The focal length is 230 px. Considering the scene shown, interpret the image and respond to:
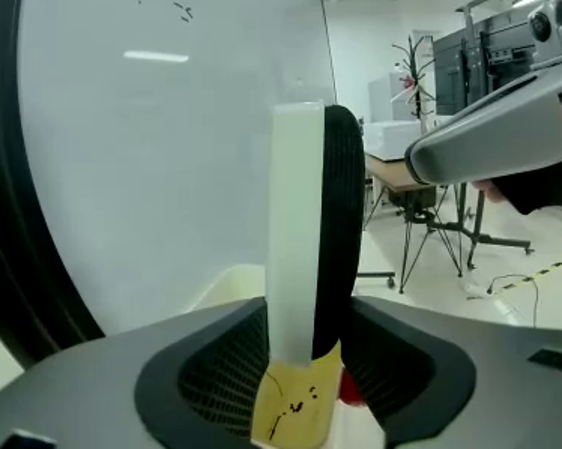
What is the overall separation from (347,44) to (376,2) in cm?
83.4

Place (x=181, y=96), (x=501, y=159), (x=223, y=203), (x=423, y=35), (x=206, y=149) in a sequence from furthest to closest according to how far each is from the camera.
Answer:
(x=423, y=35), (x=223, y=203), (x=206, y=149), (x=181, y=96), (x=501, y=159)

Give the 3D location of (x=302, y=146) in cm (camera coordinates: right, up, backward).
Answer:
(0.8, 3.1, -8.6)

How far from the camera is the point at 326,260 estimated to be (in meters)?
0.097

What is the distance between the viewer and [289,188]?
0.092m

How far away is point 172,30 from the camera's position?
119mm

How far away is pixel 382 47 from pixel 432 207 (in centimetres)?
231.2

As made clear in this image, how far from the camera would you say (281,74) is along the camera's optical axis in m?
0.322

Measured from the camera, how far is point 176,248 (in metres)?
0.149

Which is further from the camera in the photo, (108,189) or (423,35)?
(423,35)

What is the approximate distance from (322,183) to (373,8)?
381.5 centimetres

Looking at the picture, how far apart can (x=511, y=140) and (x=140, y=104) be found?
0.183 m

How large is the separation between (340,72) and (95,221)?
3.341 metres

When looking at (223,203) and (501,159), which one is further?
(223,203)

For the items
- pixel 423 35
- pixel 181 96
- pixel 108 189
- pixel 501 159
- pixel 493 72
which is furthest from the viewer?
pixel 423 35

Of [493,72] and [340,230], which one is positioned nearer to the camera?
[340,230]

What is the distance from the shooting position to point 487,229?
62.19 inches

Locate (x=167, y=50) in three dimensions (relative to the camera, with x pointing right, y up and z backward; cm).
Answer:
(-8.2, 11.5, -12.1)

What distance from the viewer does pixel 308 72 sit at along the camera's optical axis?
0.501m

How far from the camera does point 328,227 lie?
9.4 centimetres

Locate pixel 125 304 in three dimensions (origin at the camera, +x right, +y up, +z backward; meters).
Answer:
(-0.084, -0.045, -0.112)

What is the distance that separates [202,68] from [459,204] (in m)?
2.134

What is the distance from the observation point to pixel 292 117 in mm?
85
